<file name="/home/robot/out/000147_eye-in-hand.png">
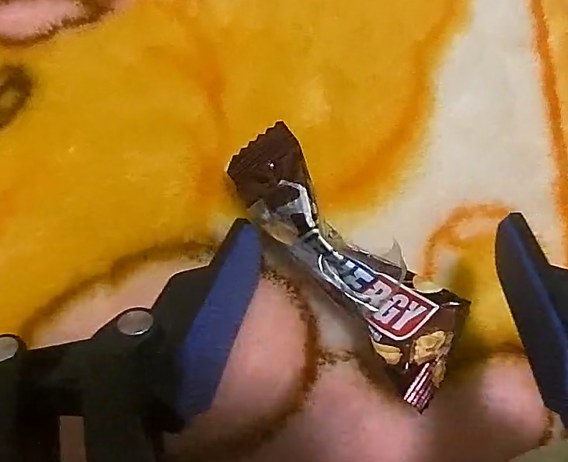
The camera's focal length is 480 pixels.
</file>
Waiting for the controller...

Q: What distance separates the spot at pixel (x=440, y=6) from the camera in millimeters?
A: Roughly 174mm from the viewpoint.
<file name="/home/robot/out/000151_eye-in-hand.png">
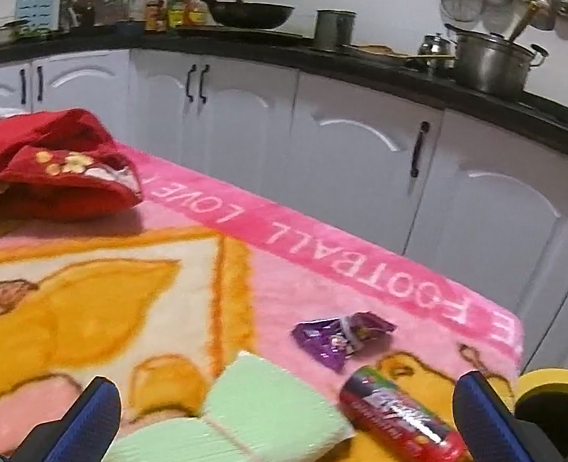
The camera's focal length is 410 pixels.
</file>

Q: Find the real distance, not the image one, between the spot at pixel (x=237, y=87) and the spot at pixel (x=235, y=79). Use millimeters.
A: About 23mm apart.
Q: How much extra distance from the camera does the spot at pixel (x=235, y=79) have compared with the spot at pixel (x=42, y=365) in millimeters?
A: Something like 905mm.
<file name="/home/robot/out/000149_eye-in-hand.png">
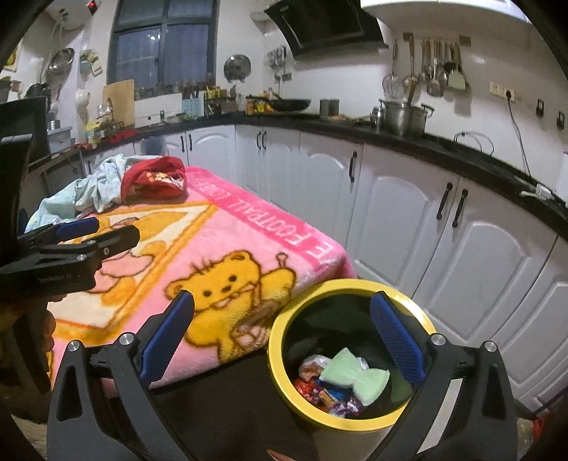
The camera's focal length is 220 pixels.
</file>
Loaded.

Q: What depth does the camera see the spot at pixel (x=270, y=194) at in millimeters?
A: Somewhere near 1463mm.
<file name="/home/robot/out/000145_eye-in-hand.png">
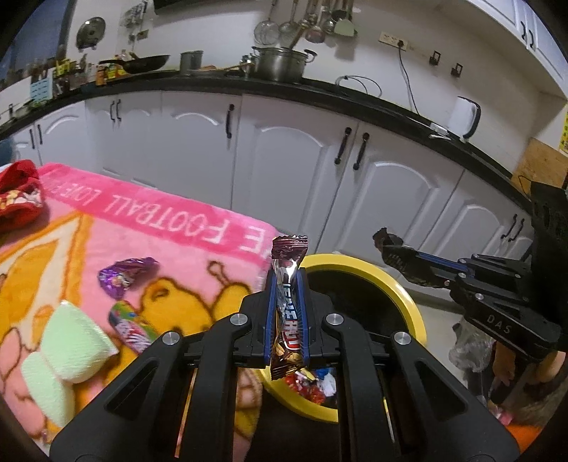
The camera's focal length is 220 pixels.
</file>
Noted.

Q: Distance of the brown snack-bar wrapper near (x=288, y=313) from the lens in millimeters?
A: Around 98mm.
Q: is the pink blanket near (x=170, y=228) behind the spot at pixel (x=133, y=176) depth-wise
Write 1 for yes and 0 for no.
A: 0
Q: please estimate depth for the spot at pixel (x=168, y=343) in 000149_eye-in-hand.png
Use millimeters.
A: About 78mm from the camera.
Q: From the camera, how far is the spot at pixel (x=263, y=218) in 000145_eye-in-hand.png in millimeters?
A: I'd estimate 893mm.
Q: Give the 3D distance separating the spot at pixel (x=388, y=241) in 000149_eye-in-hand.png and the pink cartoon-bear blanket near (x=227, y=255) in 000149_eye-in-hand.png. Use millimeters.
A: Around 654mm, point to point.
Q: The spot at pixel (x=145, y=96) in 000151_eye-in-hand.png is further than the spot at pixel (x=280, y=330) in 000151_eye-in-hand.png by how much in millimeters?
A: The gap is 1136mm.
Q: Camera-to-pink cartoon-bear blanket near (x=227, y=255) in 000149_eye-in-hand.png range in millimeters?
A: Roughly 365mm from the viewpoint.
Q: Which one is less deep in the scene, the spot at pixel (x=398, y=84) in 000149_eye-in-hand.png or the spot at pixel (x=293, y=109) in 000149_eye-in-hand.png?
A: The spot at pixel (x=398, y=84) in 000149_eye-in-hand.png, I think.
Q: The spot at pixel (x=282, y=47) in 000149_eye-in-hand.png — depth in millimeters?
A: Roughly 1558mm from the viewpoint.
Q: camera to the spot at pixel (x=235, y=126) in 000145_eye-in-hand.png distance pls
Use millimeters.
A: It's roughly 697mm from the lens.
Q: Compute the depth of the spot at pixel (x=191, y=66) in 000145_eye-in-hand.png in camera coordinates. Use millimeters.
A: I'd estimate 869mm.
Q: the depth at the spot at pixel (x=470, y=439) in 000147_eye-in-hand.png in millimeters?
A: Somewhere near 119mm.
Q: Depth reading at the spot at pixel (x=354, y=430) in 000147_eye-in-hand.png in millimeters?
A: 116mm.
